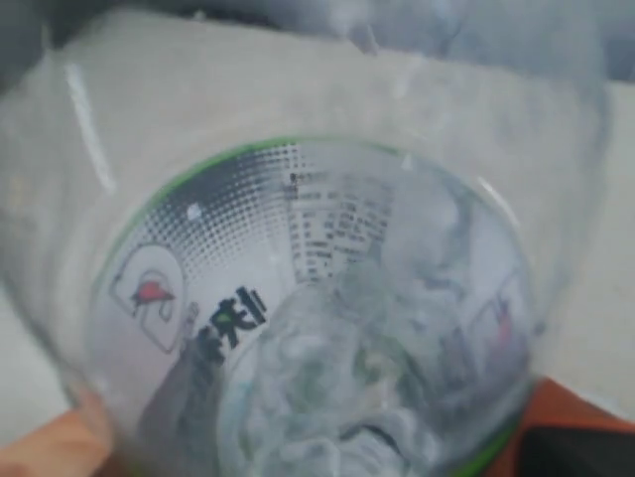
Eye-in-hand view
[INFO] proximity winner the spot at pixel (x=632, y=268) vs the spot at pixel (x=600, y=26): the spot at pixel (x=632, y=268)
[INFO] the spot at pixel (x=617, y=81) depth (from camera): 53.4 cm
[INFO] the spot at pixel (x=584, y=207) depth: 42.4 cm
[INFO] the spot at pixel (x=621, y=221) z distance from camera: 41.3 cm
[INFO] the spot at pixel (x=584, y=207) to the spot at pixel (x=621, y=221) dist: 2.9 cm
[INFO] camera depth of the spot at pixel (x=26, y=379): 40.2 cm
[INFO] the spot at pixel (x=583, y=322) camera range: 36.1 cm
